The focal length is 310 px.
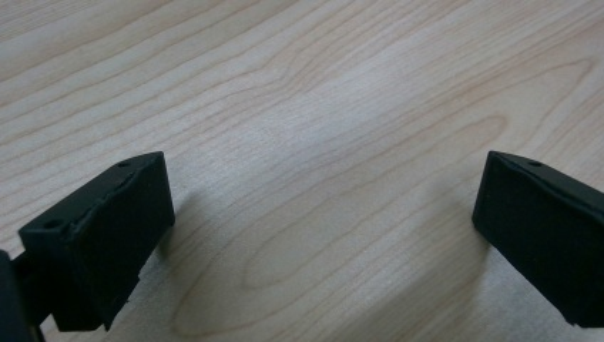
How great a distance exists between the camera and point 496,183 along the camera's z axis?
0.262 ft

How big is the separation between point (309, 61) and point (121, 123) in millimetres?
75

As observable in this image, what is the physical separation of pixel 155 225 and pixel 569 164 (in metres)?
0.137

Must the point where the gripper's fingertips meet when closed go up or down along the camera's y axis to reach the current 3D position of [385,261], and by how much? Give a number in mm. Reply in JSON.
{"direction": "down", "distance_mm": 26}

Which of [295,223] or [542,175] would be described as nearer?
[542,175]

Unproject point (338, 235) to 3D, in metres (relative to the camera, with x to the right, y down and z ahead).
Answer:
(0.012, 0.021, 0.100)

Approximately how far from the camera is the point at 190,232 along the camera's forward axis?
0.099 m

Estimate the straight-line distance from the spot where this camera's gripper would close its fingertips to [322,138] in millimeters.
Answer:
14

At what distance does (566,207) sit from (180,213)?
0.102 meters

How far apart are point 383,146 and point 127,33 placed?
115 mm

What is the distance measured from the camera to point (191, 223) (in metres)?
0.100

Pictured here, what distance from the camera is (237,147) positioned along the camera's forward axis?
111 mm

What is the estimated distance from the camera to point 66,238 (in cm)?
5.2

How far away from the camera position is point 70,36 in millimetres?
127

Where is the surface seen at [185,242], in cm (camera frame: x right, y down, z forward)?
(-3.7, 2.3, 9.8)

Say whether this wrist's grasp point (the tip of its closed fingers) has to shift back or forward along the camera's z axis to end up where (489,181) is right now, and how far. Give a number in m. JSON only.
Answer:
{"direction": "back", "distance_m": 0.029}

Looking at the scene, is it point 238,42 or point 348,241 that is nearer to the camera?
point 348,241

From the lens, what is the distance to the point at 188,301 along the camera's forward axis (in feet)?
0.301

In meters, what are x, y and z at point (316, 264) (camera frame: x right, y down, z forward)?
(0.005, 0.029, 0.097)

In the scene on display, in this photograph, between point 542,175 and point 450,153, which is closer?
point 542,175

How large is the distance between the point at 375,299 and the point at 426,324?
0.051 feet

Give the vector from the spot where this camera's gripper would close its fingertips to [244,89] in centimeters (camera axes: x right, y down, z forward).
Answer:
(-3.2, -3.4, 0.8)

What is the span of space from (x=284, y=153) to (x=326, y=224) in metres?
0.029

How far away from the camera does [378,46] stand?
0.425 feet

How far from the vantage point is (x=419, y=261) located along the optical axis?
97 millimetres

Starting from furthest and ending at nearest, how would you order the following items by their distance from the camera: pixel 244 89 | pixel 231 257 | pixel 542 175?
1. pixel 244 89
2. pixel 231 257
3. pixel 542 175

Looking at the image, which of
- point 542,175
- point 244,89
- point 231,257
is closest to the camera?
point 542,175
